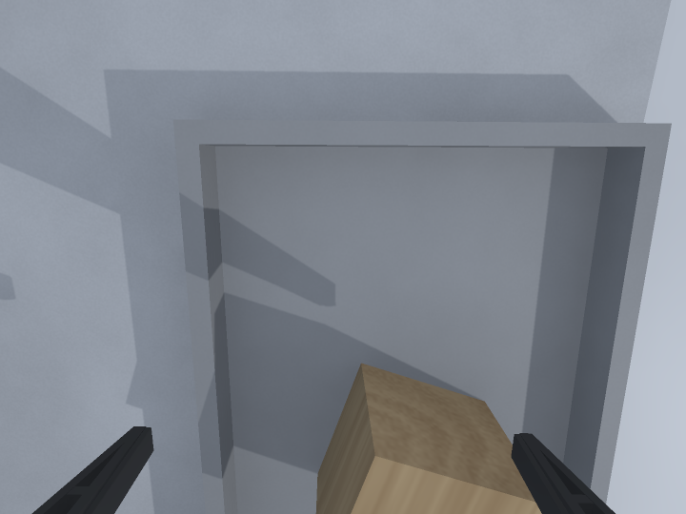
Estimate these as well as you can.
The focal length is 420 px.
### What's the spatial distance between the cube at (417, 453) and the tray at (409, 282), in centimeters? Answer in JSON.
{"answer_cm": 5.1}

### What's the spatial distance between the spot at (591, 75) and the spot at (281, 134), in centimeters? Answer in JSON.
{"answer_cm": 9.4}

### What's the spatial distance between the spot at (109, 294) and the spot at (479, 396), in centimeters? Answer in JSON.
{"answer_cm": 12.8}

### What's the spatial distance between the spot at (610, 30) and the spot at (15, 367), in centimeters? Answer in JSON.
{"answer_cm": 21.5}

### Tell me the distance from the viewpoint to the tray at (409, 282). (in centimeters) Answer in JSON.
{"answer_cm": 13.6}

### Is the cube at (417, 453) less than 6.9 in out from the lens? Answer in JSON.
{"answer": true}

